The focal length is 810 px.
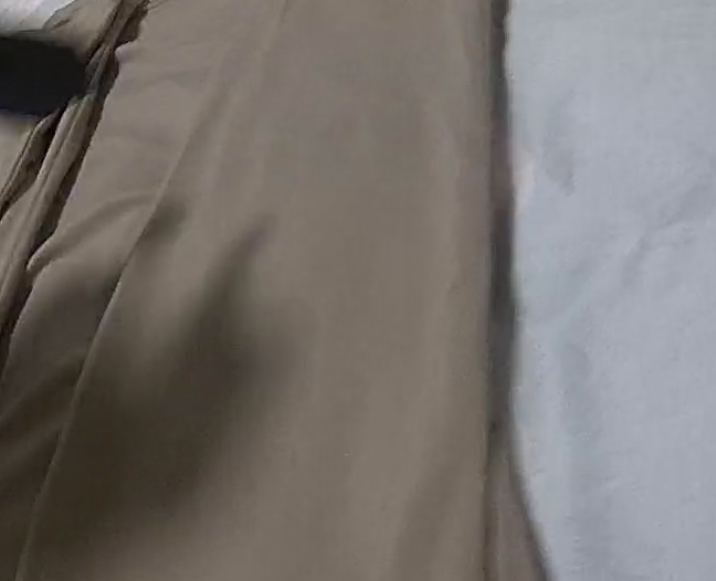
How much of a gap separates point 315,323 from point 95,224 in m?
0.13

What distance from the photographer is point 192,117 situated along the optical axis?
0.32 meters

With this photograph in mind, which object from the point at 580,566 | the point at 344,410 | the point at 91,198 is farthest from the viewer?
the point at 91,198

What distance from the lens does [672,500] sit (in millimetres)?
156

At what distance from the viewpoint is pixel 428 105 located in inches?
9.83

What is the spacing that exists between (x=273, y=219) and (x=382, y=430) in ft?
0.28

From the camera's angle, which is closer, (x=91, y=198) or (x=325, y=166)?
(x=325, y=166)

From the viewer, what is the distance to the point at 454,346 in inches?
7.59

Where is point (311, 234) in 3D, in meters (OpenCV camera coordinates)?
(-0.014, -0.016, 0.240)

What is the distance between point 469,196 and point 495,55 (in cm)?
7.2

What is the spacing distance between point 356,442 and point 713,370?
8.3cm

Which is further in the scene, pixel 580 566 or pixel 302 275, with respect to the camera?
pixel 302 275

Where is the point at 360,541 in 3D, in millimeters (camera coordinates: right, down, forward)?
(0, 55, 177)

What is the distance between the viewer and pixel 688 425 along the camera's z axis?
164mm

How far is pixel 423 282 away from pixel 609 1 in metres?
0.13

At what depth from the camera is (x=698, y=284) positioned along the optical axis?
0.18m

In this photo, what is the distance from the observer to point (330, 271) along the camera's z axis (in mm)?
229

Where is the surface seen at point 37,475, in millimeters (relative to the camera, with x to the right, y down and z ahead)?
(-102, 54, 243)

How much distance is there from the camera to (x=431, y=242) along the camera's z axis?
0.709ft

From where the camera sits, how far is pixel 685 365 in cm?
17.3

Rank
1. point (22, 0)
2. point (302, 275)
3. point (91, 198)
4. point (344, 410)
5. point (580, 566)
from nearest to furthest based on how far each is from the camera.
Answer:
point (580, 566)
point (344, 410)
point (302, 275)
point (91, 198)
point (22, 0)

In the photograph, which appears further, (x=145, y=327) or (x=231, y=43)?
(x=231, y=43)

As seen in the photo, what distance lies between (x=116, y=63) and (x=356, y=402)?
0.25 m
